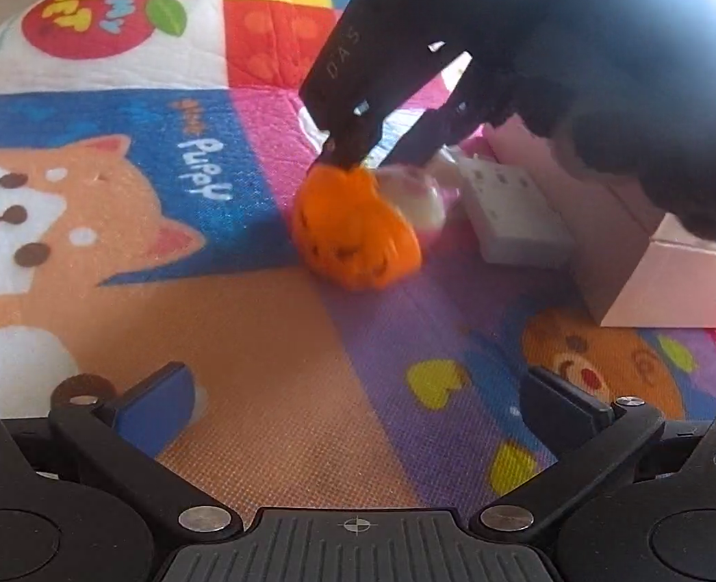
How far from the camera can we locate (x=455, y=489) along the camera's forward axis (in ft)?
0.49

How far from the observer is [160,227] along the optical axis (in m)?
0.21

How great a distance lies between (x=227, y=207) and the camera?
237 mm

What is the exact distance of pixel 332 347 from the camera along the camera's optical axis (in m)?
0.19

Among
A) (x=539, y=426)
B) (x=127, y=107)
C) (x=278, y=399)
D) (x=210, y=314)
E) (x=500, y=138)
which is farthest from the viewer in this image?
(x=500, y=138)

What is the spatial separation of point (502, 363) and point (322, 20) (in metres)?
0.34

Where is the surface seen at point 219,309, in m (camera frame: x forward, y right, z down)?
(0.188, -0.052, 0.008)

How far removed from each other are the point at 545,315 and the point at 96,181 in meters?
0.23

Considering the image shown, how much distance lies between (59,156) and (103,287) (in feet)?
0.37

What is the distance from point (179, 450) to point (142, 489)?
7.8cm

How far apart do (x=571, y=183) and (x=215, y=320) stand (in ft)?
0.62

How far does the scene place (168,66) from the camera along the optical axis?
1.068ft

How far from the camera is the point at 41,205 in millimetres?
207

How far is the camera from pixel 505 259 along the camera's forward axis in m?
0.24

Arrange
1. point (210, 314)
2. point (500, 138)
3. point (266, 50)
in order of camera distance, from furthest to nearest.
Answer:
point (266, 50)
point (500, 138)
point (210, 314)

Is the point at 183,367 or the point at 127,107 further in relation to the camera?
the point at 127,107

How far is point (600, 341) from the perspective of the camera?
0.22m

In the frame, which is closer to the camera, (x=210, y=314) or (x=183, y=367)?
(x=183, y=367)

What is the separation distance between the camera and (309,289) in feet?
0.68

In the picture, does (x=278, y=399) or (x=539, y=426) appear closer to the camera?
(x=539, y=426)

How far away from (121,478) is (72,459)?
0.061 ft

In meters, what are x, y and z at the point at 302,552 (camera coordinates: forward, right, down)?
(0.058, -0.007, 0.033)

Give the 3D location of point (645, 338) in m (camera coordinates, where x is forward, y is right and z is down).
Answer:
(0.223, 0.141, 0.026)
